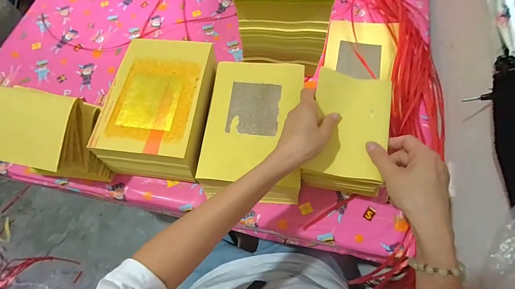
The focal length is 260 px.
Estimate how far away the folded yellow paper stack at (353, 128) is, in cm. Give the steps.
Edges: (360, 79), (339, 191)
Actual size: about 17.7 cm
Apparent size = sqrt((360 - 339)^2 + (191 - 79)^2) = 114 px
Distance from the camera = focal length * actual size / apparent size = 260 * 17.7 / 114 = 40.4 cm
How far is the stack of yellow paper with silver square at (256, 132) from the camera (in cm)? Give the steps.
Edges: (262, 63), (262, 202)
Actual size: about 25.5 cm
Apparent size = 202 - 63 = 139 px
Distance from the camera = focal length * actual size / apparent size = 260 * 25.5 / 139 = 47.7 cm
